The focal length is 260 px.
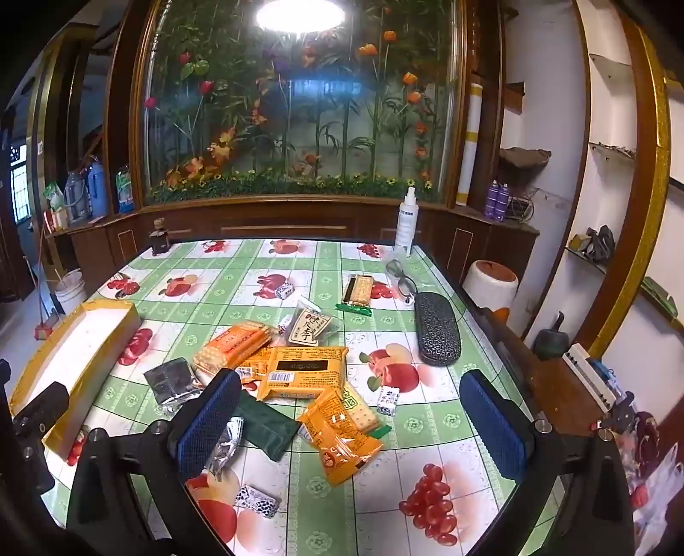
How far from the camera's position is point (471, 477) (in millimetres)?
204

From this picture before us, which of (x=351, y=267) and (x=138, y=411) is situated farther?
(x=351, y=267)

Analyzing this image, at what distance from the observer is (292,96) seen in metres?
1.019

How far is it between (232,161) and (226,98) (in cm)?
36.6

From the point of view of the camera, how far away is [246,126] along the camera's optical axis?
1056mm

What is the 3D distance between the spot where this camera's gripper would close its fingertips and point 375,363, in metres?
0.225

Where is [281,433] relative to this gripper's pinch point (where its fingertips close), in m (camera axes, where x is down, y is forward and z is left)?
(0.105, 0.106, 0.070)

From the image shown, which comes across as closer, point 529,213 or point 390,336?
point 390,336

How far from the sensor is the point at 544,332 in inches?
43.01

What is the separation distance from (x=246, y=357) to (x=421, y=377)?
0.229 m

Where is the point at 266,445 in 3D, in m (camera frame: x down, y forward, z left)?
(0.151, 0.223, 0.083)

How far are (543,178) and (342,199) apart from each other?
1248mm

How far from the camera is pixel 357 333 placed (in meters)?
0.395

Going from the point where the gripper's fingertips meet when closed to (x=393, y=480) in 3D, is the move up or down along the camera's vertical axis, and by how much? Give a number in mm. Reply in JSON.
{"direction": "down", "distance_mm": 145}

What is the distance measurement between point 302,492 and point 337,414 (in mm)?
88

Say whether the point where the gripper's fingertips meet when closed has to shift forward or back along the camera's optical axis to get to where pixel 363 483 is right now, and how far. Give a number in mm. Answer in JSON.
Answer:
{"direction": "forward", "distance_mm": 76}

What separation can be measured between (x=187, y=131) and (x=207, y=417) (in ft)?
5.091

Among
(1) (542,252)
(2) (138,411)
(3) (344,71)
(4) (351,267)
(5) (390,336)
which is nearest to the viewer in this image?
(2) (138,411)

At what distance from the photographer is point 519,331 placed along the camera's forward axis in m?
1.482

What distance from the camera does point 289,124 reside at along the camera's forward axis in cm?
110.8

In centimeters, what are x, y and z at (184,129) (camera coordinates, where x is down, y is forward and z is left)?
(-89.0, 100.8, 88.8)

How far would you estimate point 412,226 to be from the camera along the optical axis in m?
0.609

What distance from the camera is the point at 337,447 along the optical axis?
0.210 m

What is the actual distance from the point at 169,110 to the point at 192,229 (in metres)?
0.739

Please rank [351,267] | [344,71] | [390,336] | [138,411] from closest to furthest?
[138,411]
[390,336]
[351,267]
[344,71]

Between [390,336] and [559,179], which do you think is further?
[559,179]

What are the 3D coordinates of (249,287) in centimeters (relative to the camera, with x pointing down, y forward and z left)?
(-1.4, 48.1, 19.1)
